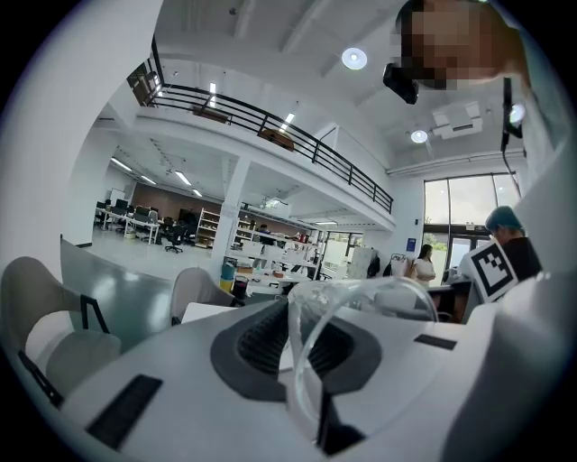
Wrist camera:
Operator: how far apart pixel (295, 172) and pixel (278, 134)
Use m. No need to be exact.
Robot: 1.03m
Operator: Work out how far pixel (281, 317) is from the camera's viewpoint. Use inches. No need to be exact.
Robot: 4in
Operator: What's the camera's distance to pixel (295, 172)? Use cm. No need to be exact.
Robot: 251cm
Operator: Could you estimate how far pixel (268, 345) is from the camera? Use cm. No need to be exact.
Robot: 8cm
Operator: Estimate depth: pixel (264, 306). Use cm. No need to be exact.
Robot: 9cm
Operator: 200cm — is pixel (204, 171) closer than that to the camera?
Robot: nope
